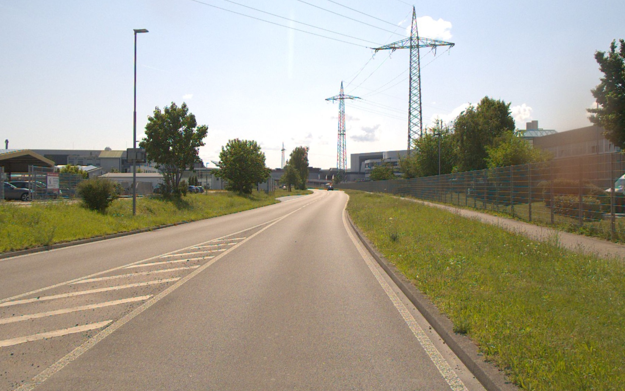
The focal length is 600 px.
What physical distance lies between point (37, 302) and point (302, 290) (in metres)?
3.63

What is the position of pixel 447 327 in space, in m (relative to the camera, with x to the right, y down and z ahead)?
(1.40, 1.30, 6.21)

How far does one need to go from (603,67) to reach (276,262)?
79.2 ft

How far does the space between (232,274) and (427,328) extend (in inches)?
187

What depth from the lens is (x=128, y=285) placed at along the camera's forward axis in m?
9.46

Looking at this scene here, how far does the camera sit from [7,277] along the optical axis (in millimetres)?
10456

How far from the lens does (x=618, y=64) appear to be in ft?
95.1

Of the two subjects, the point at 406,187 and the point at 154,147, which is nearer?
the point at 154,147

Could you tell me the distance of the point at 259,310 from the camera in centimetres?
757

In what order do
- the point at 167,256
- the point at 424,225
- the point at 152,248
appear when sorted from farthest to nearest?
the point at 424,225 → the point at 152,248 → the point at 167,256

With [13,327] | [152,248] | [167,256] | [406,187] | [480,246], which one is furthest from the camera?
[406,187]

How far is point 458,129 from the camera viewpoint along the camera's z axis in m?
57.1

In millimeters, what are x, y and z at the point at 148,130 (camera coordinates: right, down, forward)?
(-11424, -4340, 41512)

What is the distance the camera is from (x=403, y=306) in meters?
7.66

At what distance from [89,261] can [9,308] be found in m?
5.03

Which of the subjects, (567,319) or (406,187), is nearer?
(567,319)

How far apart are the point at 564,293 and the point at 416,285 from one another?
79.5 inches

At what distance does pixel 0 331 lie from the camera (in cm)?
643

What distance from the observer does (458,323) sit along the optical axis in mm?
6107

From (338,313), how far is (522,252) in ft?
15.3

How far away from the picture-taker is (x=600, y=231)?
1553 centimetres

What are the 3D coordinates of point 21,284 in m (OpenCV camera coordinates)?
(-4.58, 1.34, 9.50)

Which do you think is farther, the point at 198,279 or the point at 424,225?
the point at 424,225
